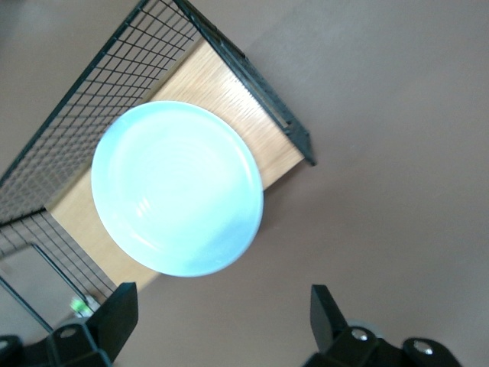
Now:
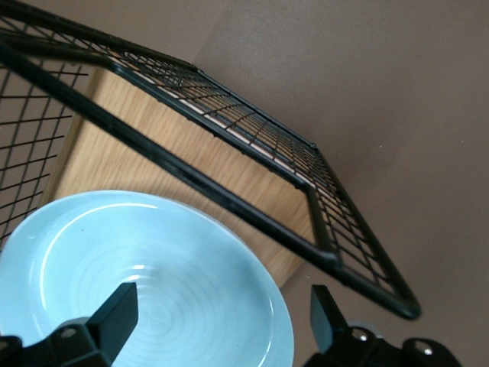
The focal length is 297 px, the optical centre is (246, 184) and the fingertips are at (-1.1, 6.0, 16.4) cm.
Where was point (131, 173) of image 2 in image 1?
[198, 101]
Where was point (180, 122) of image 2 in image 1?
[234, 81]
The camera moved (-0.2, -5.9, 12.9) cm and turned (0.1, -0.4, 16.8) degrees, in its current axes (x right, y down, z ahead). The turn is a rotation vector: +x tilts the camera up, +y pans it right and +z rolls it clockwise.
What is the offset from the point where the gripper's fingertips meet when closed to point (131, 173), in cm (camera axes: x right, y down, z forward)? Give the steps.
Same point in image 1: (198, 101)
Lens distortion: small
With the camera's turn undone = (198, 101) rotated by (-0.1, 0.4, -16.8) degrees = (178, 119)
Parallax in y = 119 - 173 = -54 px
Pixels from centre = 119 - 184 = -65 px
Depth = (focal length · move down - pixels from centre · move ahead) / parallax = (297 · (-5.9) - (-65) · 12.9) / (-54) = (-1752.3 - (-838.5)) / (-54) = -913.8 / (-54) = 16.9 cm
Right of the camera = (x - centre x) · depth / focal length = (131 - 246) · 16.9 / 297 = -6.5 cm
Down from the camera = (y - centre y) · depth / focal length = (173 - 184) · 16.9 / 297 = -0.6 cm
From the fingertips = (right, down, depth) - fingertips = (-6.5, -0.6, 16.9) - (-1.1, 6.0, 16.4) = (-5.4, -6.6, 0.5) cm
Between the fingers? no
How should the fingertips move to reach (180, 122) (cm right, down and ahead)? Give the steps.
Same point in image 1: (234, 81)
Lens distortion: small
With the camera's turn undone = (234, 81) rotated by (-0.1, 0.4, -16.8) degrees = (207, 89)
Parallax in y = 89 - 122 = -33 px
Pixels from centre = 89 - 184 = -95 px
Depth = (focal length · move down - pixels from centre · move ahead) / parallax = (297 · (-5.9) - (-95) · 12.9) / (-33) = (-1752.3 - (-1225.5)) / (-33) = -526.8 / (-33) = 16.0 cm
Right of the camera = (x - centre x) · depth / focal length = (180 - 246) · 16.0 / 297 = -3.6 cm
Down from the camera = (y - centre y) · depth / focal length = (122 - 184) · 16.0 / 297 = -3.3 cm
From the fingertips = (right, down, depth) - fingertips = (-3.6, -3.3, 16.0) - (-1.1, 6.0, 16.4) = (-2.5, -9.3, -0.4) cm
Between the fingers? no
